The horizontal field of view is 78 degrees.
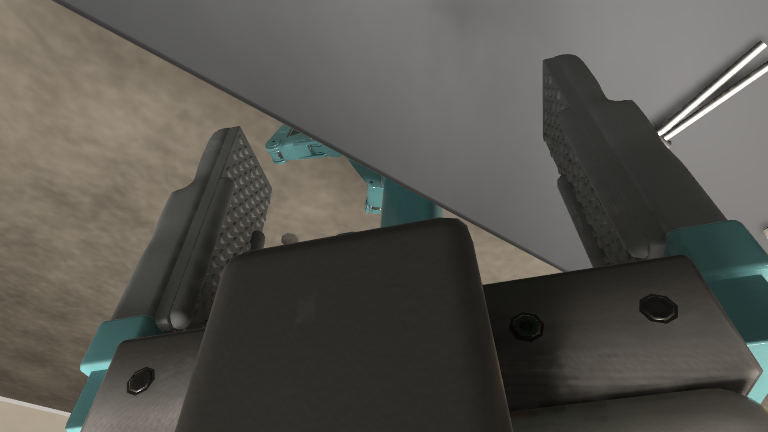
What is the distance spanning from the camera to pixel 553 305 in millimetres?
69

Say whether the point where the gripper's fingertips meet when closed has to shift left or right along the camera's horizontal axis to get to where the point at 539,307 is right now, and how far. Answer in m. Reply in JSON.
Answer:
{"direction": "right", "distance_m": 0.020}

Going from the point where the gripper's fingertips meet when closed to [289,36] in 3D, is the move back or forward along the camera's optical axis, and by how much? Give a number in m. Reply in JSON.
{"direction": "forward", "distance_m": 0.270}

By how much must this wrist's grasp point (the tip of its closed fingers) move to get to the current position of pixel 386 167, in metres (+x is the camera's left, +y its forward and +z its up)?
(0.000, 0.377, 0.026)

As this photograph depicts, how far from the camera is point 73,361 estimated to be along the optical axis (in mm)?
2951

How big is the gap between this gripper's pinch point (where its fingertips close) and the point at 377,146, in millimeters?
359

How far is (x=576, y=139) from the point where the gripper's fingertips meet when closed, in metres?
0.062

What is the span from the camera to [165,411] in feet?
0.234

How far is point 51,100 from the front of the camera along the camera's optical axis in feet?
5.002

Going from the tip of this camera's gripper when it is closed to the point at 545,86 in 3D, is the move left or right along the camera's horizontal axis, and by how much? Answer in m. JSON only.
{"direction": "right", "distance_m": 0.045}

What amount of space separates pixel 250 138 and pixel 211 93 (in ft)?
0.627

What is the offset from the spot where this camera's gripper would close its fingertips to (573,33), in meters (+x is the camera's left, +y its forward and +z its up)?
(-0.160, 0.254, 0.129)

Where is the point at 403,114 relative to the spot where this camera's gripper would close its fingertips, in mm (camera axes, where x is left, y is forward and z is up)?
(-17, 324, 75)

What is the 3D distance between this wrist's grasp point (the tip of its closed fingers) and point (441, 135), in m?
0.350

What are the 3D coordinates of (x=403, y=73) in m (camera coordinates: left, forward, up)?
(-0.018, 0.447, 0.134)

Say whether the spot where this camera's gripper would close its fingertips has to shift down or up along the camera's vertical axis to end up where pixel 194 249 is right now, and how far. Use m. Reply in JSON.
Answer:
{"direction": "down", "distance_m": 0.036}

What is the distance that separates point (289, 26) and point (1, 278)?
103.59 inches

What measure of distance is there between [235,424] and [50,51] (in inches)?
68.45

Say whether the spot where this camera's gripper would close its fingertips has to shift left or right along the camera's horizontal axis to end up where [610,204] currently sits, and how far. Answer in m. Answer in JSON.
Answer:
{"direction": "right", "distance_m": 0.042}

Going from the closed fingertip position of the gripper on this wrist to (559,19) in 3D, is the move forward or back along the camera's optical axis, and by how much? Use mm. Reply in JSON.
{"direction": "forward", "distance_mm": 246}
